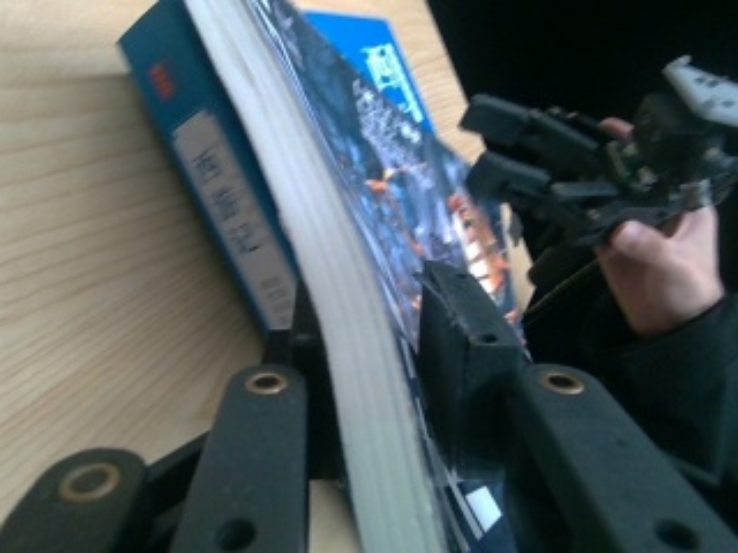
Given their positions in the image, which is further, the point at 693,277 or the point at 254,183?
the point at 693,277

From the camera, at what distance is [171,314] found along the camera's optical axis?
0.171m

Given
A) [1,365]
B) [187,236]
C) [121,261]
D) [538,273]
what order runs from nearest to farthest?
[1,365], [121,261], [187,236], [538,273]

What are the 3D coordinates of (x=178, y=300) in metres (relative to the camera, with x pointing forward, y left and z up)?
(0.175, 0.069, -0.009)

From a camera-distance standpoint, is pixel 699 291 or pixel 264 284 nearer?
pixel 264 284

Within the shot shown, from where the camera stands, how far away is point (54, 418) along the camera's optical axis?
0.429 feet

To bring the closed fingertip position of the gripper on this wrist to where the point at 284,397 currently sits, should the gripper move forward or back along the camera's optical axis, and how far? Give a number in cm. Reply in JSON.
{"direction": "back", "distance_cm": 4.6}

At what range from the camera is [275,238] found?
16.6cm

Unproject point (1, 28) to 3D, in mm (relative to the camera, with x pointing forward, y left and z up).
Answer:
(146, 114, 77)

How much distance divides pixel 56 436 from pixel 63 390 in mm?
13

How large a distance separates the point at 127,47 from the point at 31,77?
32mm

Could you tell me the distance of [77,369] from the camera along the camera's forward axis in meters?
0.139

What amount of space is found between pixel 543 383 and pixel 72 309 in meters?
0.133

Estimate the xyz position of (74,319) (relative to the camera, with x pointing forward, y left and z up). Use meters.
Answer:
(0.143, 0.088, -0.013)

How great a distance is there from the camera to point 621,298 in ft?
1.147

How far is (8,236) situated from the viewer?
13.3 cm

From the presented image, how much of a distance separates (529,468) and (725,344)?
33.0cm

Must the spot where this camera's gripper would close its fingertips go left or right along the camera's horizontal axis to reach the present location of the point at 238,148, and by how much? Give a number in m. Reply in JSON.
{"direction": "left", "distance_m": 0.043}

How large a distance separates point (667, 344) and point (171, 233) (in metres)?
0.313

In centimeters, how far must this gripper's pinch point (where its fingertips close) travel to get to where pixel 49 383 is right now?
9.4

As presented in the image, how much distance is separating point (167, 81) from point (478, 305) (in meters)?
0.130

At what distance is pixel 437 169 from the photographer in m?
0.260

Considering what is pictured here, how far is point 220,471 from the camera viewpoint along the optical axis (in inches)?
2.12

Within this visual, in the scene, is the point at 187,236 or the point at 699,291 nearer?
the point at 187,236

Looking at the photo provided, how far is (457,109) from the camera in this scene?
50.7 cm

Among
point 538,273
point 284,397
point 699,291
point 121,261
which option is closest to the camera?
point 284,397

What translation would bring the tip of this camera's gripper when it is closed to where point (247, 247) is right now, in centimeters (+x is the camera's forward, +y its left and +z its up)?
(5.7, 4.3, 1.7)
